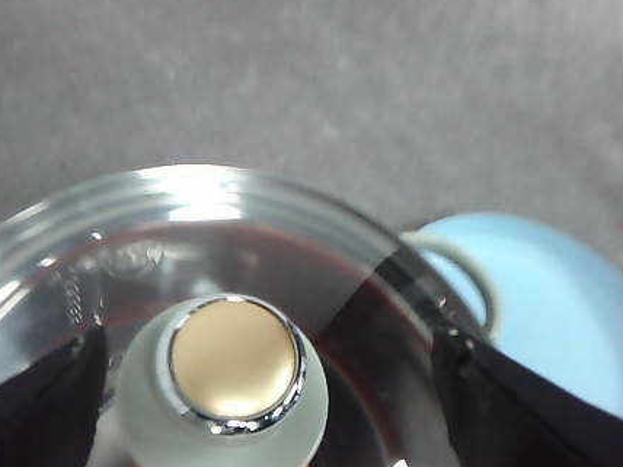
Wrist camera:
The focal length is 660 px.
(1) From the camera's view, does the lid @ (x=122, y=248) add to the count of things on the gripper's right side?
Solution: No
(2) To drop the lid out of the shot soonest, which way should the camera pan, right or left?
Solution: Right
